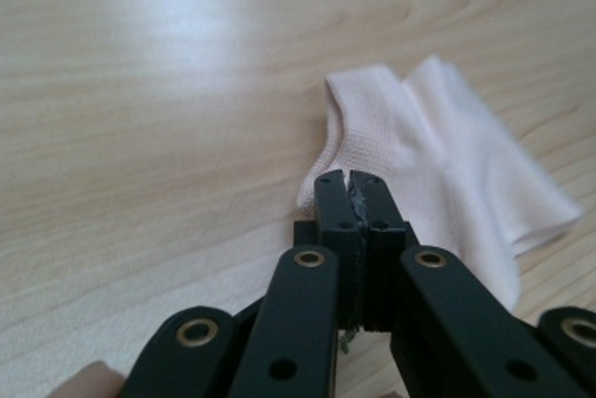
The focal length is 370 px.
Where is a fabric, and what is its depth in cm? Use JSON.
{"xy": [415, 133], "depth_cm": 11.9}
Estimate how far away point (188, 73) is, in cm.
14.7
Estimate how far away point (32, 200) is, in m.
0.11
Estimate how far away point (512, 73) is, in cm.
19.3
